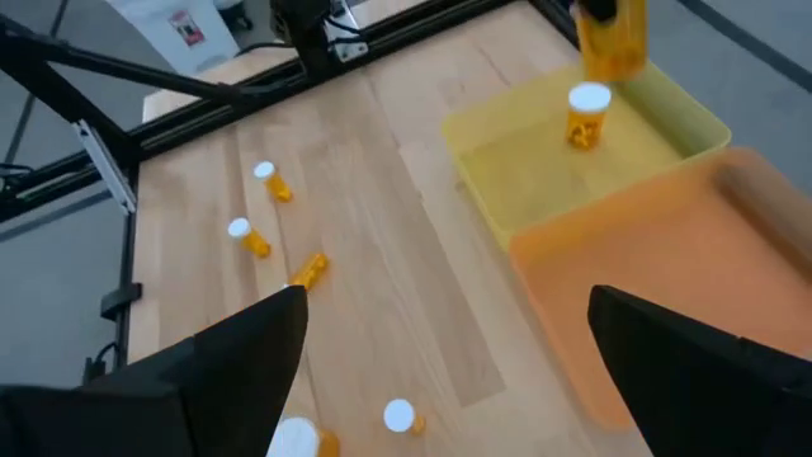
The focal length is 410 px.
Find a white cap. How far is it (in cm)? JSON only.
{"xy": [590, 94], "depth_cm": 46.4}
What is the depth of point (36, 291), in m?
1.794
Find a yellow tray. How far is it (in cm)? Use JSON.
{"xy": [530, 178], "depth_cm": 50.6}
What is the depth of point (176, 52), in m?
2.107
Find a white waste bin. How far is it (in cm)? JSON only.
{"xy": [182, 26], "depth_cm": 202.4}
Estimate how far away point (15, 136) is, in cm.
252.8
